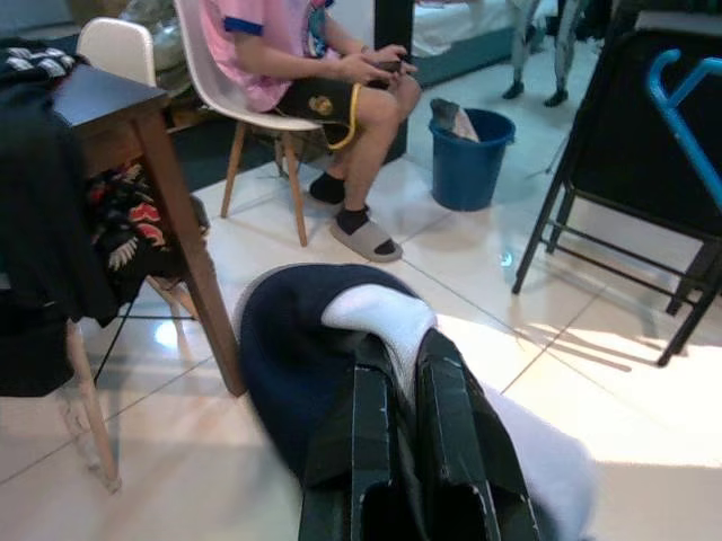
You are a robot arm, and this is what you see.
How far off is the seated person @ (x=302, y=69) from whoever took this picture (metres)?
1.111 meters
Which is farther away in this picture, the spot at (x=115, y=120) or the spot at (x=320, y=335)?
the spot at (x=115, y=120)
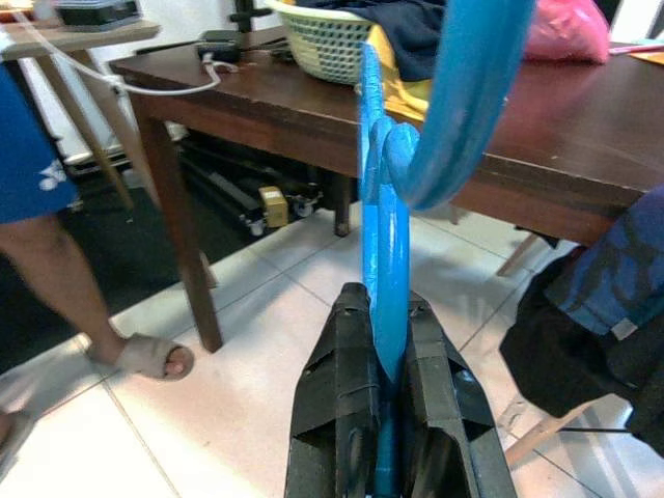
How far off is the spot at (x=36, y=457) from whoever took this picture (metres)?
0.813 meters
Which is farther away in this picture, the spot at (x=43, y=380) or the spot at (x=273, y=267)?
the spot at (x=273, y=267)
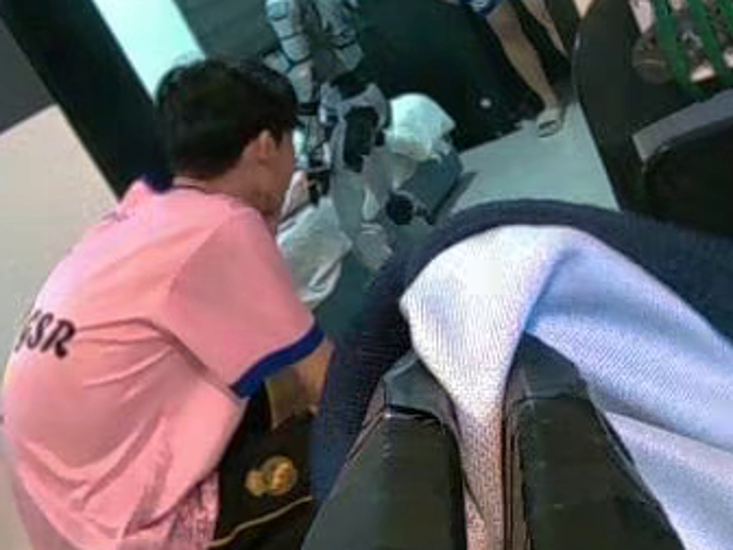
How far off is the pink shirt @ (x=147, y=380) from whoever took this picture (metres)?
1.028 meters
Which is farther away in this picture, the spot at (x=162, y=448) or the spot at (x=513, y=485)?
the spot at (x=162, y=448)
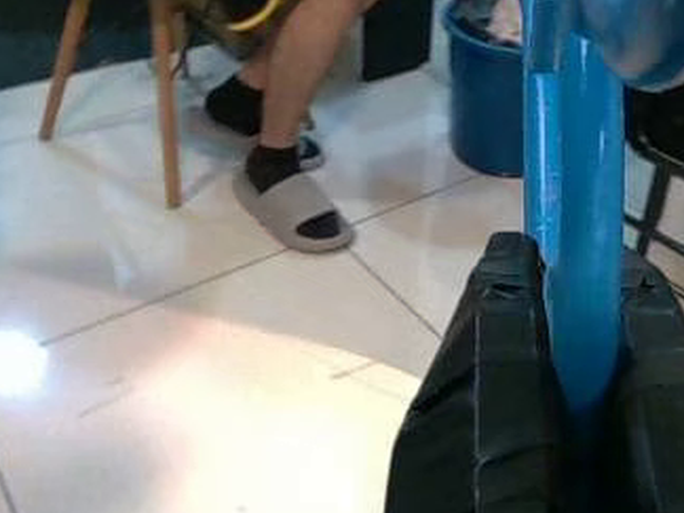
How far off is the spot at (x=248, y=87) from whoever took this picture (metres)?
1.346 meters
